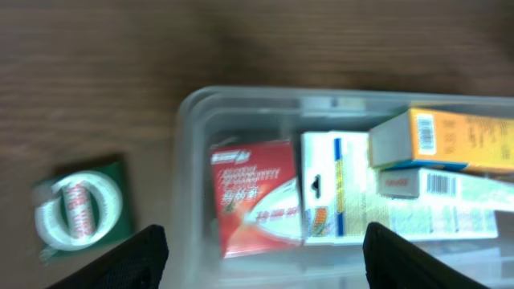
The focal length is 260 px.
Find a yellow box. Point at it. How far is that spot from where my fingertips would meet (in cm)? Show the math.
Where the fingertips would meet: at (256, 237), depth ≈ 9.5 cm
Yellow box: at (458, 141), depth ≈ 19.5 cm
Forward = object depth − fingertip depth = 19.5 − 9.5 = 10.0 cm
Right of the fingertips ≈ 15.1 cm
Down from the fingertips ≈ -3.6 cm
Distance = √(forward² + right² + down²) = √(10.0² + 15.1² + (-3.6)²) = 18.5 cm
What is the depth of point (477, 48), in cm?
32.2
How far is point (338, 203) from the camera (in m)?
0.233
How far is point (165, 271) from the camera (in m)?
0.231
